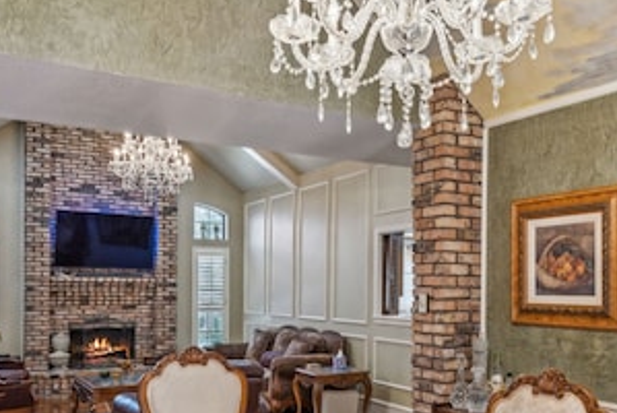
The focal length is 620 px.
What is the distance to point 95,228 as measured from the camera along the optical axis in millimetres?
8381

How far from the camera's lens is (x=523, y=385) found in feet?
7.13

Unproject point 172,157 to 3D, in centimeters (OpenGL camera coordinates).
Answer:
(-150, 50, -699)

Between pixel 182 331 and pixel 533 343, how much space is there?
6501 mm

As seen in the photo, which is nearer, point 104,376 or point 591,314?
point 591,314

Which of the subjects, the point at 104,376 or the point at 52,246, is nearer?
the point at 104,376

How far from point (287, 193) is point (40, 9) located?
564 cm

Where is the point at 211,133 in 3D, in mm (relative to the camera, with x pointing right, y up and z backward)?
(-642, 460, -4221)

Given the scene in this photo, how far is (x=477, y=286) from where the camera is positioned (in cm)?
389

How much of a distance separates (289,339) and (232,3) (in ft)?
15.7

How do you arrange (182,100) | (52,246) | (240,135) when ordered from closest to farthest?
(182,100)
(240,135)
(52,246)

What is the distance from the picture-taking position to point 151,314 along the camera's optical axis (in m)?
8.70

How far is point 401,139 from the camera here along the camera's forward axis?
231 centimetres

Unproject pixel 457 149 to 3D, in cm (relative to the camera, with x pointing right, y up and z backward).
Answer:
(91, 33, -390)

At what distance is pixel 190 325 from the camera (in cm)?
918

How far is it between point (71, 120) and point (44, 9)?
3.53 ft

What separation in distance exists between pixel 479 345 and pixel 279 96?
6.00ft

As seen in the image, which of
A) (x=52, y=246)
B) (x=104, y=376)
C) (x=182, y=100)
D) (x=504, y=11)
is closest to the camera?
(x=504, y=11)

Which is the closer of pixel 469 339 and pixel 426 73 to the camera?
pixel 426 73

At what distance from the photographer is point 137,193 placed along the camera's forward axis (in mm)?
8807

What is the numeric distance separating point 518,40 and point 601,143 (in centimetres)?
147

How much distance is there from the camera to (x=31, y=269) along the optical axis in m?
7.89

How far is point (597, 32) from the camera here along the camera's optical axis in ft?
10.0
